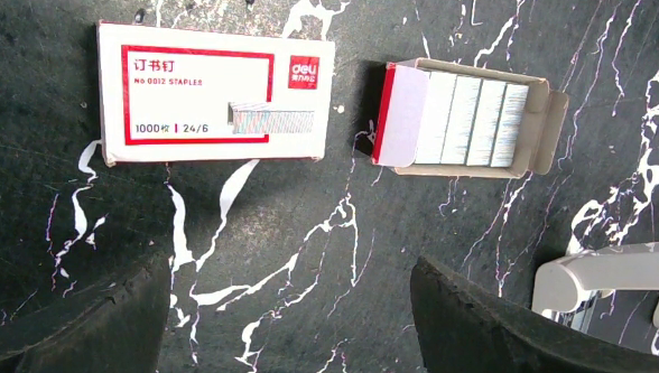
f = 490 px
Q: Of the spot at 650,301 and the spot at 485,195, which sits deeper in the scene? Reply in plain English.
A: The more distant is the spot at 650,301.
Q: What's farther from the viewpoint: the spot at 248,171 or the spot at 109,83? Reply in plain English.
A: The spot at 248,171 is further.
Q: For the spot at 206,221 and the spot at 131,151, how much farther from the camera is the first? A rough figure will do. Reply in plain English.
A: It's 3 centimeters deeper.
Q: Is the spot at 298,46 out past 32 centimeters from the camera? (Y/N)
A: N.
Q: Estimate the true distance between the spot at 248,171 and the spot at 131,151. A rough figure will do. Reply in plain English.
A: Close to 4 centimeters.
